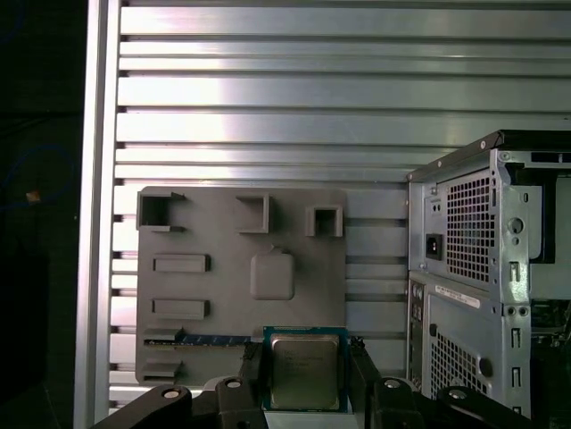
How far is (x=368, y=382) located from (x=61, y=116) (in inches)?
53.35

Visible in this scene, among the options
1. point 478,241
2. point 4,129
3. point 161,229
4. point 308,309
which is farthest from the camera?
point 4,129

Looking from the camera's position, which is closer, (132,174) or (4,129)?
(132,174)

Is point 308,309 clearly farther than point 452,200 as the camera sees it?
Yes

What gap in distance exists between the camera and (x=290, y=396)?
151 millimetres

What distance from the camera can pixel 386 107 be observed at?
38.1 cm

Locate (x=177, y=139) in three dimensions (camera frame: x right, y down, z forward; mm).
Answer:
(-119, -86, 384)

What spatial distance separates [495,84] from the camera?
1.246ft

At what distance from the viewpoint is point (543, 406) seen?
20.7 centimetres

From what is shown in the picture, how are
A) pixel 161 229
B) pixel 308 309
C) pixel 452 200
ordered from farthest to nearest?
pixel 308 309, pixel 161 229, pixel 452 200

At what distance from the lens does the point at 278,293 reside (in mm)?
230

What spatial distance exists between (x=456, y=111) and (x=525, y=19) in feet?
0.418

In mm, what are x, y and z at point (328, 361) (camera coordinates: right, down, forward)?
(18, 61, 151)

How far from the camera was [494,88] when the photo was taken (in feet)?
1.245

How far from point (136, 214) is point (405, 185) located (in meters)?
0.275

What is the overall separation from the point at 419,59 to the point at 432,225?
0.185 metres

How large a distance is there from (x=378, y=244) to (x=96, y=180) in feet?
1.032

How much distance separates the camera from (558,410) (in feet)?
1.151

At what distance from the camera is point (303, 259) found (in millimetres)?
370

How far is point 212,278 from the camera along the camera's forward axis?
370mm

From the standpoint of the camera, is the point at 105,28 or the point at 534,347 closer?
the point at 534,347

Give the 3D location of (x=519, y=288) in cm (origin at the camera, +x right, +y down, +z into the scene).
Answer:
(13.5, 4.0, 20.2)

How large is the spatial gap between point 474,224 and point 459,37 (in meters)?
0.238
